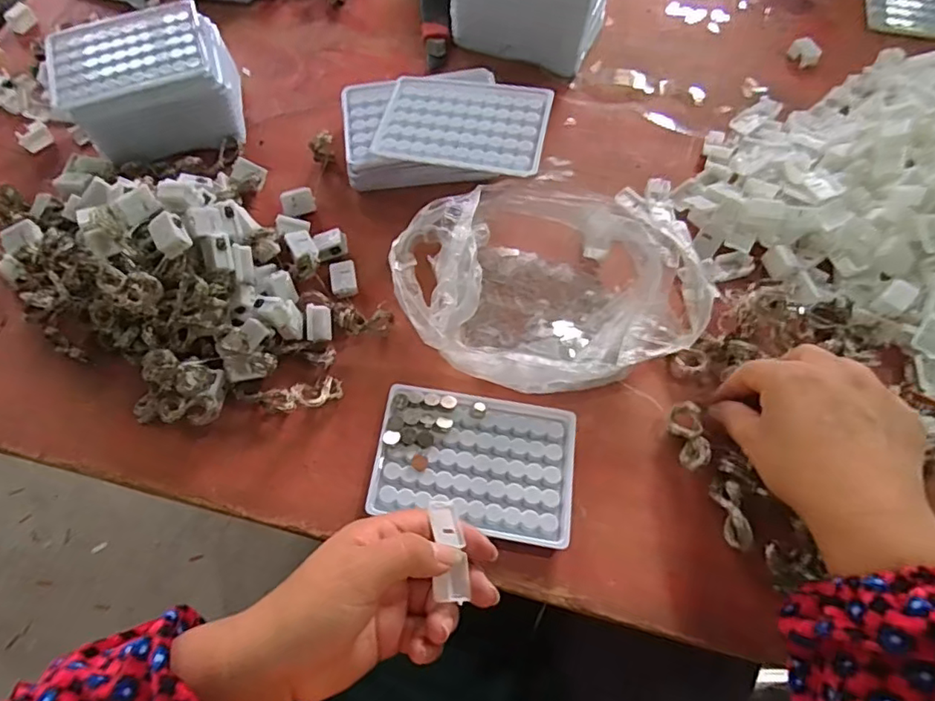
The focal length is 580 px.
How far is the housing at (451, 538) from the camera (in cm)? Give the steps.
Opposite edges: (446, 502), (451, 603)
True size ~ 5.6 cm
Apparent size = sqrt((451 - 446)**2 + (603 - 502)**2) = 101 px
Distance from the camera = focal length * true size / apparent size = 580 * 5.6 / 101 = 32.2 cm
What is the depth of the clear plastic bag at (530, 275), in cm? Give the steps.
Opposite edges: (389, 269), (712, 312)
True size ~ 24.0 cm
Apparent size = sqrt((712 - 389)**2 + (312 - 269)**2) = 326 px
Distance from the camera = focal length * true size / apparent size = 580 * 24.0 / 326 = 42.7 cm
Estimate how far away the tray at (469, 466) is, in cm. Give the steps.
Opposite edges: (375, 451), (573, 484)
True size ~ 13.5 cm
Apparent size = sqrt((573 - 375)**2 + (484 - 451)**2) = 201 px
Distance from the camera = focal length * true size / apparent size = 580 * 13.5 / 201 = 39.0 cm
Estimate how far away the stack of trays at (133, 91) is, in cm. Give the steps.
Opposite edges: (49, 102), (237, 68)
True size ~ 16.7 cm
Apparent size = sqrt((237 - 49)**2 + (102 - 68)**2) = 191 px
Distance from the camera = focal length * true size / apparent size = 580 * 16.7 / 191 = 50.7 cm
